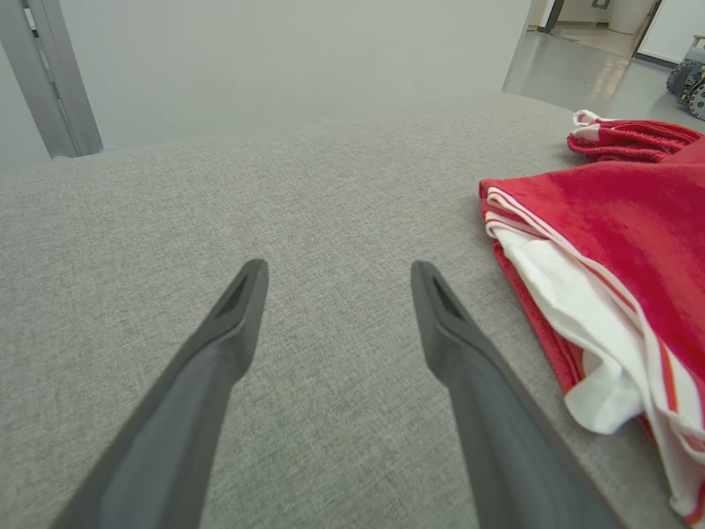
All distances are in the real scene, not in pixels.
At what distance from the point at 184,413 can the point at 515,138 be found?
395 mm

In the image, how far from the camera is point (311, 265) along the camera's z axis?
0.605 ft

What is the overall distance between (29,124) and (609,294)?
2.165ft

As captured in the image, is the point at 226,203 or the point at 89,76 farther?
the point at 89,76

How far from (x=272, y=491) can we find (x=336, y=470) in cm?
2.1

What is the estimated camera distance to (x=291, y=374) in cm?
14.0

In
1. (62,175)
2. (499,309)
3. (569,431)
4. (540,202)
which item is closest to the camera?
(569,431)

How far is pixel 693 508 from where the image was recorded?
4.88 inches

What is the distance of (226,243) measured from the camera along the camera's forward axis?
0.618 feet

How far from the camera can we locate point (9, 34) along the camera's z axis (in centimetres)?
37.6

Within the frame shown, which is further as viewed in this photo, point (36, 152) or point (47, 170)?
point (36, 152)

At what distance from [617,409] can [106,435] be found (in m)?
0.182

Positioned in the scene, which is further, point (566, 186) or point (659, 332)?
point (566, 186)

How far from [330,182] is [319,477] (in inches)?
7.25

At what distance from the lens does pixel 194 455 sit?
0.062 meters

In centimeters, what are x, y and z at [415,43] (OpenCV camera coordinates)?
(13.2, -46.0, 72.6)

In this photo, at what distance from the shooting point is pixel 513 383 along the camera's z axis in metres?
0.070

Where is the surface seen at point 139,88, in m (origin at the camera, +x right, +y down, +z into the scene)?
(-0.315, -0.263, 0.495)

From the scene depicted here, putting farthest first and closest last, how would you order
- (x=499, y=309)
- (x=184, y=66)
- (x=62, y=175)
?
1. (x=184, y=66)
2. (x=62, y=175)
3. (x=499, y=309)

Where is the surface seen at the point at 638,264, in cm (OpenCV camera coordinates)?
(13.5, 0.0, 17.2)

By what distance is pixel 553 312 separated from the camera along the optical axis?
16.2cm

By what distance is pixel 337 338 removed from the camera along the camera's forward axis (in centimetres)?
15.5

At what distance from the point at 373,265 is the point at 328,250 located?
0.026 meters
